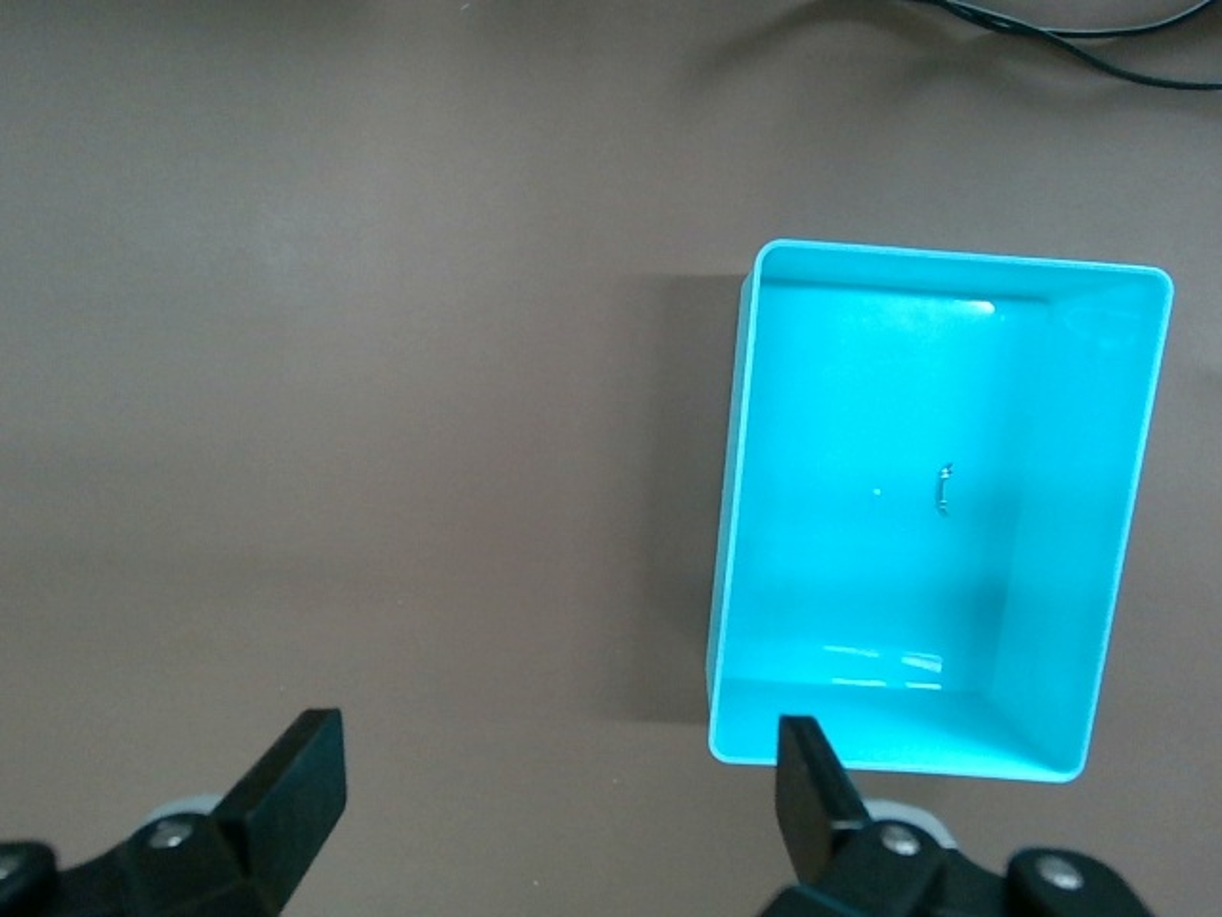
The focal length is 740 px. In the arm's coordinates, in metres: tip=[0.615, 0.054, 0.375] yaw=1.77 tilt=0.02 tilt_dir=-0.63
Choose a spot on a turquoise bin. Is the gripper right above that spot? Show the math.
Turquoise bin: at (940, 411)
Where the gripper would land: (603, 476)
Error right in the image: about 0.243 m
Error up in the image: about 0.044 m
Image right, in the arm's axes = (cos(yaw), sin(yaw)) = (cos(1.77), sin(1.77)) = (-0.198, 0.980)
Image up, in the arm's axes = (-sin(yaw), cos(yaw)) = (-0.980, -0.198)
Move = error right * image right + error up * image up = 0.243 * (-0.198, 0.980) + 0.044 * (-0.980, -0.198) = (-0.091, 0.229) m
Goal = tip + move = (0.615, 0.054) + (-0.091, 0.229) = (0.524, 0.283) m
Distance to move = sqrt((-0.091)^2 + 0.229^2) = 0.246 m
Lined up (within 0.02 m)? 0.246 >= 0.02, so no
